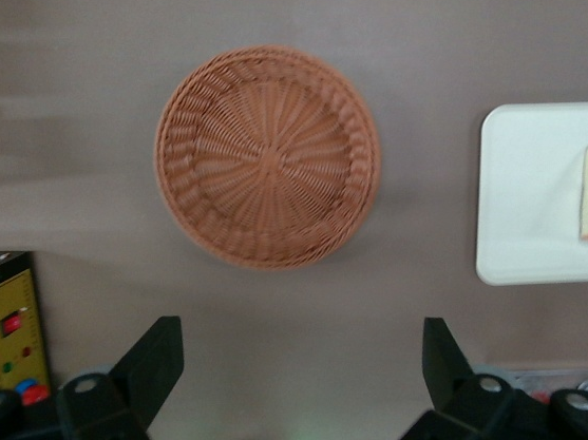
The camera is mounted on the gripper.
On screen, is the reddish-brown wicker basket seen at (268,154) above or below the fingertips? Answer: In the photo, the reddish-brown wicker basket seen at (268,154) is above the fingertips.
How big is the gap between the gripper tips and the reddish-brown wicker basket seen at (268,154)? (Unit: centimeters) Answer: Close to 43 centimeters.
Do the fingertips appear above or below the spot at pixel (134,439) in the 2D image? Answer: The fingertips appear above the spot at pixel (134,439) in the 2D image.
